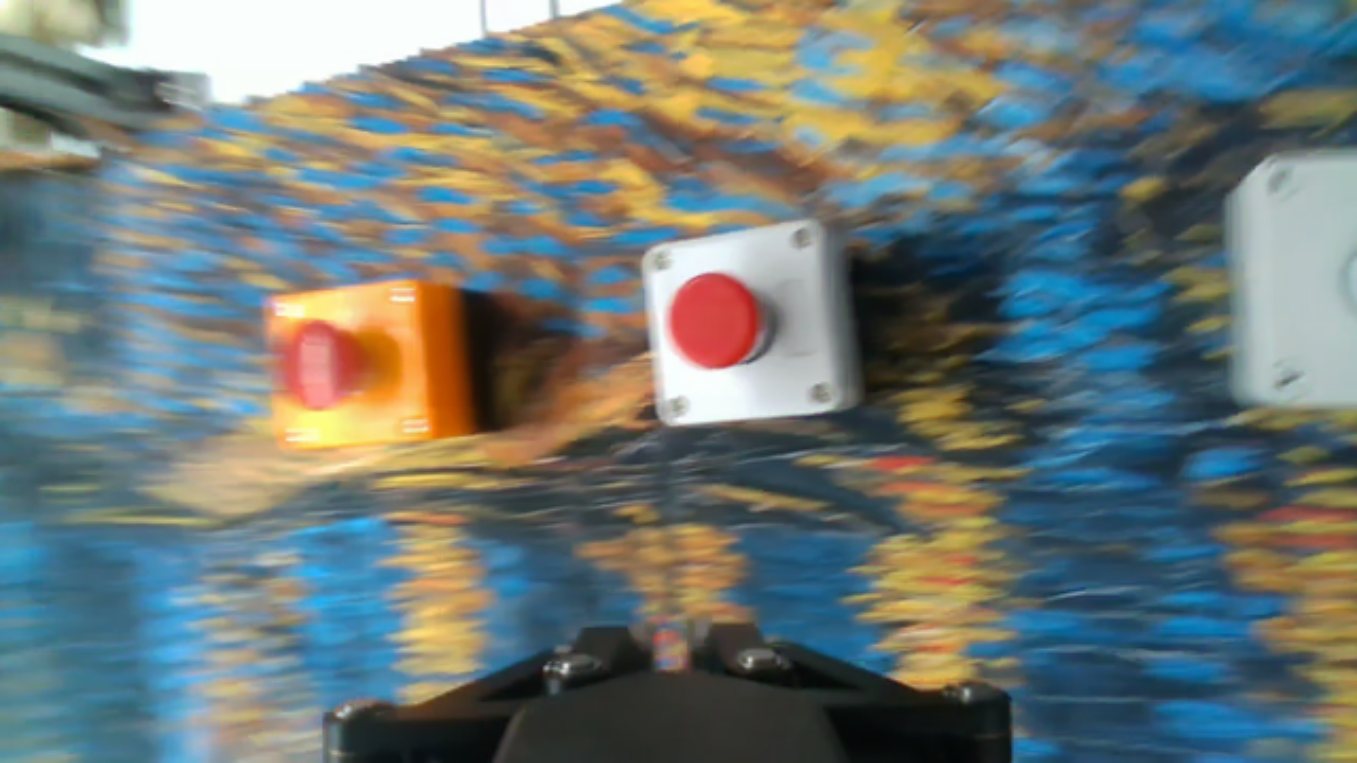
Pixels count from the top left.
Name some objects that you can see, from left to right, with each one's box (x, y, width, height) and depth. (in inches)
1. orange box with red button: [265, 280, 210, 169], 16.7 in
2. white box with red button: [642, 220, 221, 206], 12.9 in

